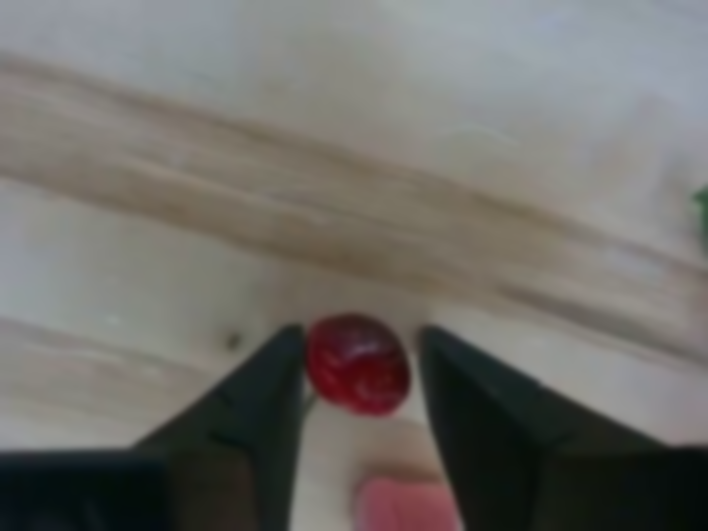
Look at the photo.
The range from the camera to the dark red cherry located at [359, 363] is 9.6 centimetres.
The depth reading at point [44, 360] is 10.5 centimetres.
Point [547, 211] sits 10.3 centimetres from the camera.
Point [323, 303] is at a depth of 10.6 centimetres.
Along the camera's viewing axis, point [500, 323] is 11.3 centimetres out.
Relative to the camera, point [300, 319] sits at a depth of 10.7 centimetres.
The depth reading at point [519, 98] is 9.4 centimetres.
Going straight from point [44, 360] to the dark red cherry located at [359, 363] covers 7.3 centimetres.
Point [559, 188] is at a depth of 10.2 centimetres.
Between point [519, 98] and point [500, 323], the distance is 5.0 centimetres.
